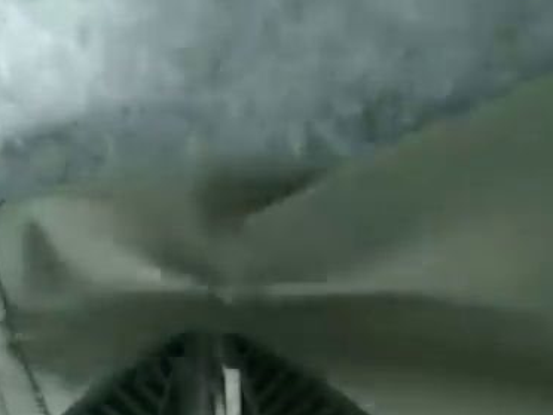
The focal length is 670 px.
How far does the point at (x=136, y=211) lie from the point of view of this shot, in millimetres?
140 millimetres
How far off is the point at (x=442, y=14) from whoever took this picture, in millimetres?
134 millimetres
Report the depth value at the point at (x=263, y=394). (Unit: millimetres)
110 millimetres
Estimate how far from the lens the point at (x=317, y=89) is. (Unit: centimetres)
13.8 centimetres
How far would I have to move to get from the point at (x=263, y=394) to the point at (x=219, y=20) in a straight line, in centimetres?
7.1 centimetres
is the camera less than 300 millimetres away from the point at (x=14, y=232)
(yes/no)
yes
